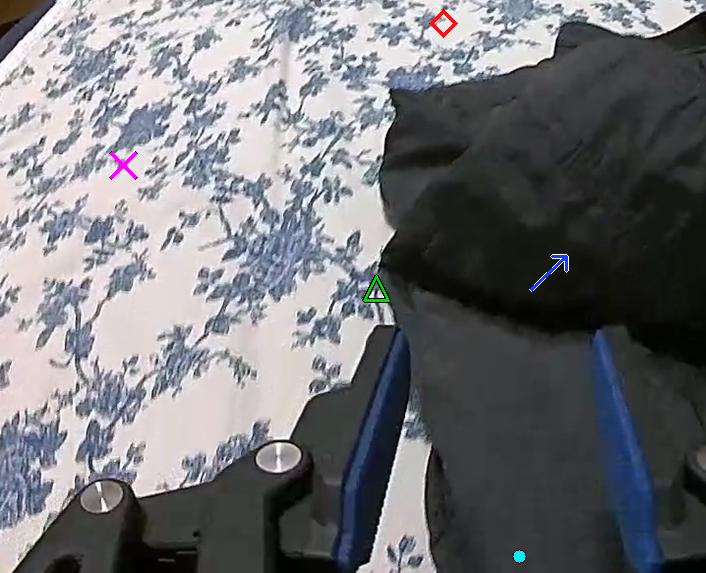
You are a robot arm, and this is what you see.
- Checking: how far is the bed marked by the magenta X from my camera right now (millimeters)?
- 400 mm
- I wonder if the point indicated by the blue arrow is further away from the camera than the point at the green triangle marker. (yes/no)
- no
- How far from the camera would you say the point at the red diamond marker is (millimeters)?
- 507 mm
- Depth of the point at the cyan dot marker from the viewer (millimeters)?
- 150 mm
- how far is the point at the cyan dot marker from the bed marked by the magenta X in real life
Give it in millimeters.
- 359 mm
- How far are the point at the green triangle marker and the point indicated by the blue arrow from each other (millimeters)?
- 107 mm
